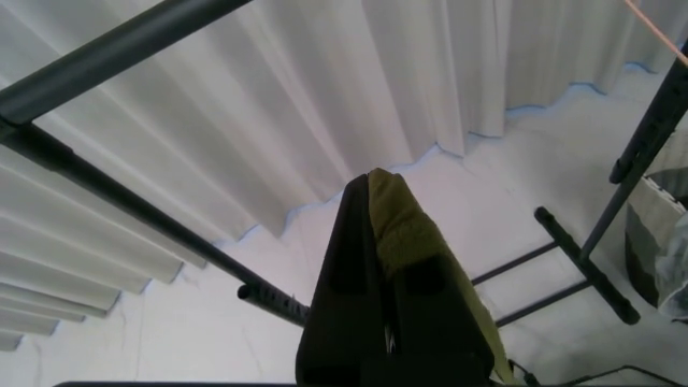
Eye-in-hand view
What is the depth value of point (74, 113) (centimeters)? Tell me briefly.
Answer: Point (74, 113) is at a depth of 91.0 centimeters.
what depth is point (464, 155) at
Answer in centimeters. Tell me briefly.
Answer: The z-distance from the camera to point (464, 155) is 139.6 centimeters.
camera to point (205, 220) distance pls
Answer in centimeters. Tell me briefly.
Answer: In this image, the depth of point (205, 220) is roughly 141.4 centimeters.
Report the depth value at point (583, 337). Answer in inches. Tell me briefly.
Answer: Measured from the camera, point (583, 337) is 38.7 inches away.
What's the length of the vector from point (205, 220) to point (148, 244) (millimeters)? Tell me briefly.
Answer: The segment joining point (205, 220) and point (148, 244) has a length of 248 millimeters.
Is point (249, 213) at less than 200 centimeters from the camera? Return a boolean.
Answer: true
